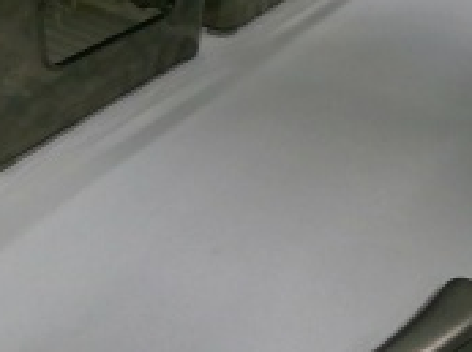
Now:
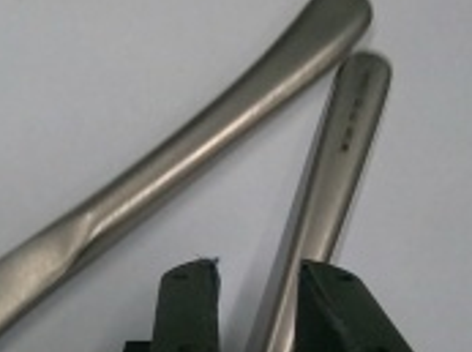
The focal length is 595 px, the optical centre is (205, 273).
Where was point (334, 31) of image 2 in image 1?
[461, 316]
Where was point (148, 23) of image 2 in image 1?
[312, 287]
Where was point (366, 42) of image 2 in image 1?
out of view
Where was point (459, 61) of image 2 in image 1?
out of view
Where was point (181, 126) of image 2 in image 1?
out of view
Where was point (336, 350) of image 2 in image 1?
on the gripper
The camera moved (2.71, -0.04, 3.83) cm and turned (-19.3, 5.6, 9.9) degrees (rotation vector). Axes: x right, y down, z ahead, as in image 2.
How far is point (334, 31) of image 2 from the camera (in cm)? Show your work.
Match in image 1: (461, 316)
Lens distortion: small
Without the rotation = (461, 316) rotated by (19.3, -5.6, -9.9) degrees = (390, 74)
Parallax in x = 390 - 334 = 56 px
Pixels from centre = 390 - 205 = 185 px
Depth = (focal length * move right - pixels from centre * move ahead) / parallax = (595 * 2.71 - 185 * 3.83) / 56 = (1612.45 - 708.55) / 56 = 903.9 / 56 = 16.1 cm
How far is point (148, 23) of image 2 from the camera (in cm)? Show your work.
Match in image 1: (312, 287)
Lens distortion: small
Without the rotation = (312, 287) rotated by (19.3, -5.6, -9.9) degrees = (240, 67)
Parallax in x = 240 - 148 = 92 px
Pixels from centre = 240 - 205 = 35 px
Depth = (focal length * move right - pixels from centre * move ahead) / parallax = (595 * 2.71 - 35 * 3.83) / 92 = (1612.45 - 134.05) / 92 = 1478.4 / 92 = 16.1 cm
